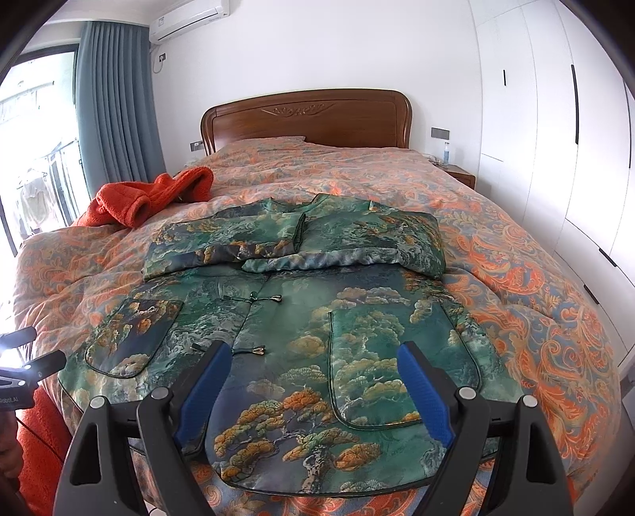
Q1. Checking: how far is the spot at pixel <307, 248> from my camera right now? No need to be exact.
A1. Maybe 41 centimetres.

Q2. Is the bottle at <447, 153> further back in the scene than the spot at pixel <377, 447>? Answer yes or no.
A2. yes

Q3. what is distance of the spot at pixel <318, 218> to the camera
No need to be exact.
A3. Roughly 50 centimetres from the viewpoint.

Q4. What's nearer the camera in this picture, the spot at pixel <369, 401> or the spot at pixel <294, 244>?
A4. The spot at pixel <369, 401> sits closer.

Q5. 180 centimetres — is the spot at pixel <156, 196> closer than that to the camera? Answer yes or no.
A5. yes

